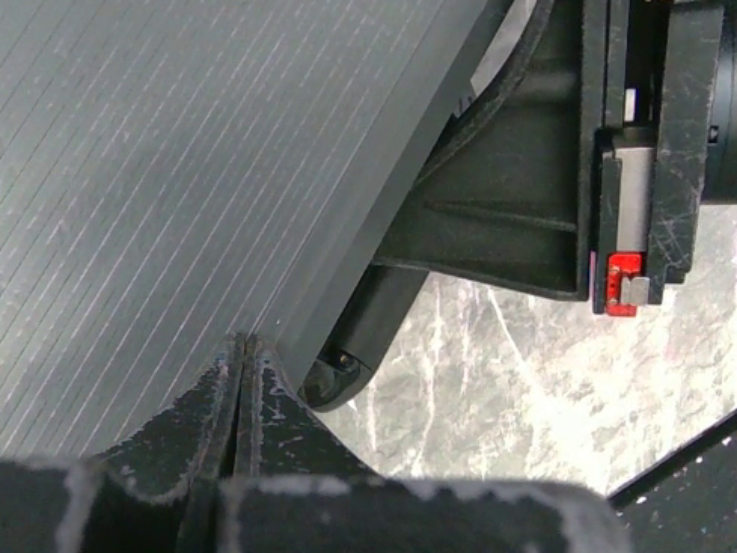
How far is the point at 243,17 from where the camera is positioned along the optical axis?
147mm

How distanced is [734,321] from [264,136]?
0.31 metres

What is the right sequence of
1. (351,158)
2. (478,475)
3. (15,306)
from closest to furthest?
(15,306) → (351,158) → (478,475)

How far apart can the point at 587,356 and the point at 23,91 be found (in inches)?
10.83

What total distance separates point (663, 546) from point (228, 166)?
1.033 feet

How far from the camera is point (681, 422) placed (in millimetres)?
353

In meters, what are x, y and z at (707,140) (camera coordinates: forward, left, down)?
(0.159, -0.076, -0.031)

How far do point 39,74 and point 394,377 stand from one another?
0.633 ft

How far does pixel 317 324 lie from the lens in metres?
0.16

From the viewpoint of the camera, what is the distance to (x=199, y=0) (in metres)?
0.14

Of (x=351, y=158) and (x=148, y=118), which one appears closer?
(x=148, y=118)

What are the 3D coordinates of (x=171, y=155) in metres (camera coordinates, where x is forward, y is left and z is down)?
(0.141, 0.044, -0.027)

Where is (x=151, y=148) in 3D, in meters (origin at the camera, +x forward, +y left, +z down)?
(0.139, 0.048, -0.029)

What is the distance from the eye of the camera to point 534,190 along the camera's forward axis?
199 mm

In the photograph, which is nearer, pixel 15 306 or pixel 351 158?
pixel 15 306

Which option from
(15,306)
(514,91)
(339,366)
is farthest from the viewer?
(339,366)

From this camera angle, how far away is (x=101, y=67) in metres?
0.13

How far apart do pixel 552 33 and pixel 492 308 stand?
149mm

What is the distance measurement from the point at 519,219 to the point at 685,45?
6.5 centimetres

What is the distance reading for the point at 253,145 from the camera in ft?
0.49

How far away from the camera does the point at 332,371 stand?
0.24 m

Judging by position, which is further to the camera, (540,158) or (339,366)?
(339,366)

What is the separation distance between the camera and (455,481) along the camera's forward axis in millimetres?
34
